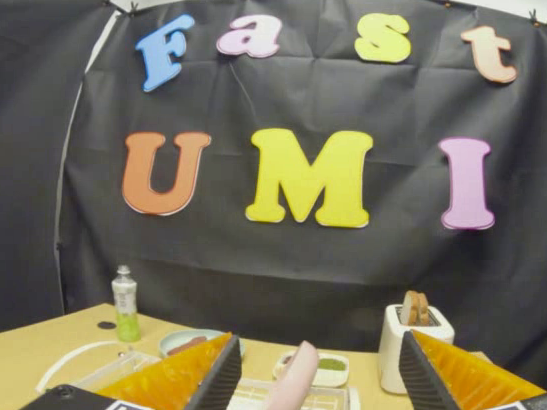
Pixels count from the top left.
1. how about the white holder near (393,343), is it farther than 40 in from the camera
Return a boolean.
False
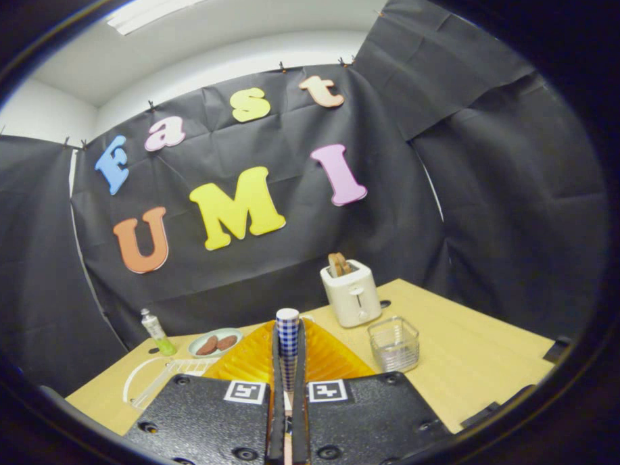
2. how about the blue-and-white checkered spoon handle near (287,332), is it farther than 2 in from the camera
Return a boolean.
True
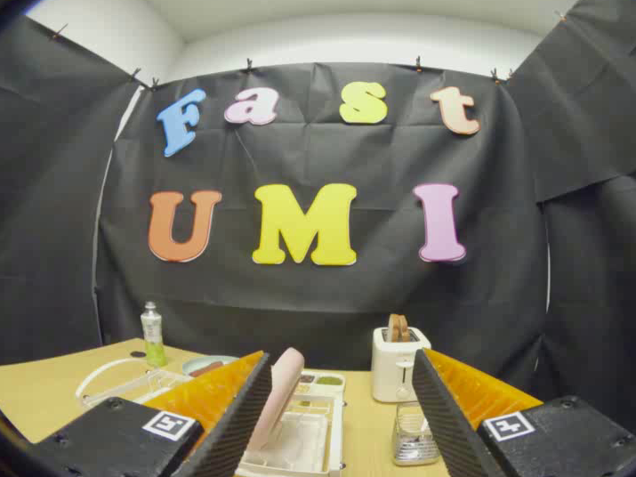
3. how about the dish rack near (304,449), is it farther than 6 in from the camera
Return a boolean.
True
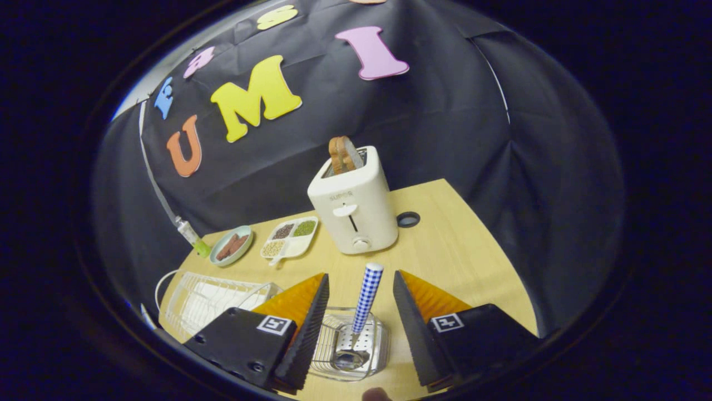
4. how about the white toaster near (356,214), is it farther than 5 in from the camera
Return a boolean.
True
